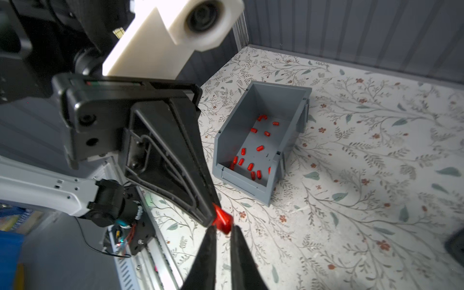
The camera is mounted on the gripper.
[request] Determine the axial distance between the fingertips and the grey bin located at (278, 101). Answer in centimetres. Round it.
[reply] 38 cm
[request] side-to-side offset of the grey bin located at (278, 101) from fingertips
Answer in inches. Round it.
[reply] right by 5 in
